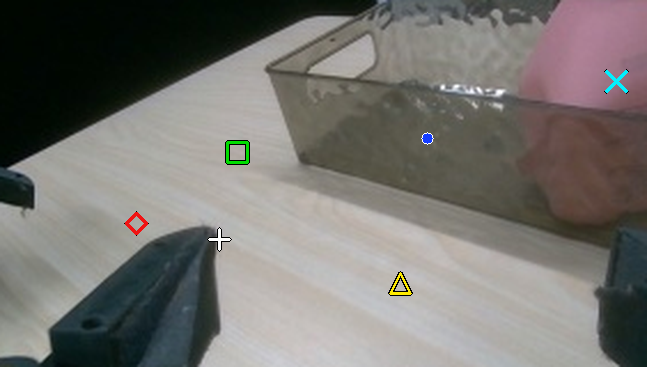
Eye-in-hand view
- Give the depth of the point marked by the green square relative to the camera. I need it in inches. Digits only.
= 17.1
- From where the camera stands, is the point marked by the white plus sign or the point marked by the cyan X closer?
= point marked by the cyan X
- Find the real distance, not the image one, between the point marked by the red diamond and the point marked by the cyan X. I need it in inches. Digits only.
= 12.7
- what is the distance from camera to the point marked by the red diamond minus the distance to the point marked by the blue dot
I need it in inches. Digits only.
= 3.9
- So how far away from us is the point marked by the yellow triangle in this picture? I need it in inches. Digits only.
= 10.2
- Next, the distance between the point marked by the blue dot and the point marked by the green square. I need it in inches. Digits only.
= 8.0
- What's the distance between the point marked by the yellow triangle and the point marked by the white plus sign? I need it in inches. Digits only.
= 5.3
